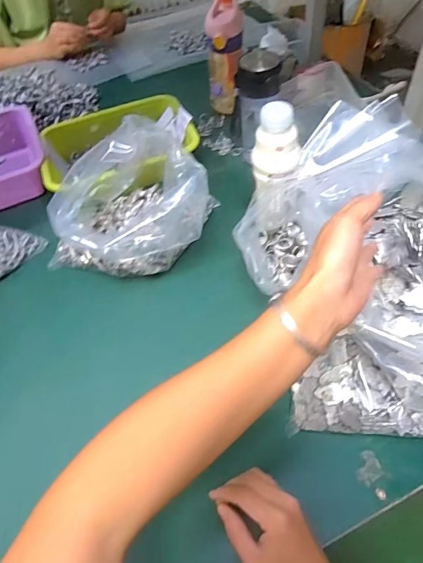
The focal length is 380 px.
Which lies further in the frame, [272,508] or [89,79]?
[89,79]

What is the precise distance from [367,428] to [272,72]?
0.51 m

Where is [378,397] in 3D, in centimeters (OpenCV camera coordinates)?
(18.1, 12.5, 40.9)

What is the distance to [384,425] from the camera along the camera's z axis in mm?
401

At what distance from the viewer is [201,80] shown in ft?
3.01

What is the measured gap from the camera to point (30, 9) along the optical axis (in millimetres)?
1005

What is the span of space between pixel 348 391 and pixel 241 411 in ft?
0.65

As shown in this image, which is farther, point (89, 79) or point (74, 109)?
point (89, 79)

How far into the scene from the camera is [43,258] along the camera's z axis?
2.082 feet

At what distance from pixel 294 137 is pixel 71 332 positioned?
1.352ft

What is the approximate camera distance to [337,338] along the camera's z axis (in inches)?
17.42

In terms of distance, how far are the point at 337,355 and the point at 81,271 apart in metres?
0.39

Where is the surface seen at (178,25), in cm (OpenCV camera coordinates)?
(-8.7, -68.8, 102.9)

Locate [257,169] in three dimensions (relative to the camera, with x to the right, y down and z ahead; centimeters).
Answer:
(6.4, -15.3, 52.1)

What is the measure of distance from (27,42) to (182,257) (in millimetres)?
929

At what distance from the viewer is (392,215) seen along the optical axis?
0.51 metres

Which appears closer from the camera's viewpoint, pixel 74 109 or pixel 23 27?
pixel 74 109

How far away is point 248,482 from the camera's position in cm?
36.9

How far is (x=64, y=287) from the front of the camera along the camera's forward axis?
58.4cm

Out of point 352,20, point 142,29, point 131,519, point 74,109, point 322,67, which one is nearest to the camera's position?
point 131,519

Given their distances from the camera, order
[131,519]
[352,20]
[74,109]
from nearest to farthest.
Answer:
1. [131,519]
2. [74,109]
3. [352,20]

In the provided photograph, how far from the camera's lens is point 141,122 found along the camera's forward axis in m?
0.51

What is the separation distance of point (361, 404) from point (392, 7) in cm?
268.7
